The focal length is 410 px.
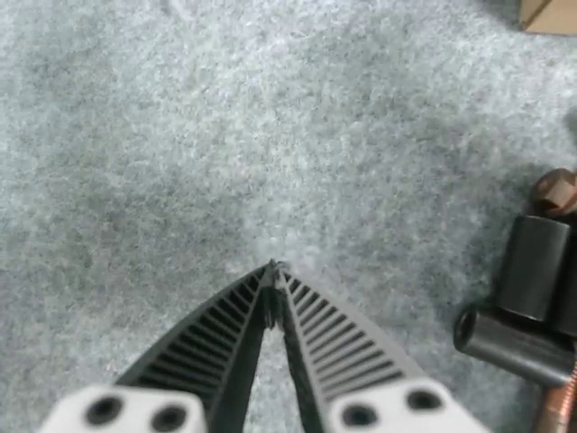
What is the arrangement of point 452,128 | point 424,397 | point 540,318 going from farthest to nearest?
point 452,128 > point 540,318 > point 424,397

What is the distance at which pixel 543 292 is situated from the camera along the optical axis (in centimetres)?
13.6

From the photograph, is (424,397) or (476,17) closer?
(424,397)

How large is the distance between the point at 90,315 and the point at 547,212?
0.178 meters

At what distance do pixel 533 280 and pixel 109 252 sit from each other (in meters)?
0.157

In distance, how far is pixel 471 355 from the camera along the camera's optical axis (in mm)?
141

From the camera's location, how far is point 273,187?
0.162 m

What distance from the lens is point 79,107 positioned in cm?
17.3

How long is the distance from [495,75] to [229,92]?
4.14 inches

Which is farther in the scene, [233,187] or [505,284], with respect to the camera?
[233,187]

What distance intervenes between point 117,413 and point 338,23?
0.156m

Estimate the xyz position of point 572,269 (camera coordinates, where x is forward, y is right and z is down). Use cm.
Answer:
(13.8, 9.7, 1.8)

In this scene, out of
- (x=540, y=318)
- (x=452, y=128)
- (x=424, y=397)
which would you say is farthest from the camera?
(x=452, y=128)

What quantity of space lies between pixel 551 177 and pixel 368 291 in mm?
76

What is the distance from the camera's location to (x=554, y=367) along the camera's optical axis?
0.134m

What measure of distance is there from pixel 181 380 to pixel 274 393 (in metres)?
0.079

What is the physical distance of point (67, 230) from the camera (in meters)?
0.168

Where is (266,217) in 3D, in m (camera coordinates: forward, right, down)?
(0.161, -0.009, 0.000)

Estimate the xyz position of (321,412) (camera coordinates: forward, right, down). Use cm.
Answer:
(7.2, 0.6, 3.4)

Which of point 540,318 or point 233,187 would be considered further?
point 233,187

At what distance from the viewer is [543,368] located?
134 mm

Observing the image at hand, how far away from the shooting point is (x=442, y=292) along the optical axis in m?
0.152

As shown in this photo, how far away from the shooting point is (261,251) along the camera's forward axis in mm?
160
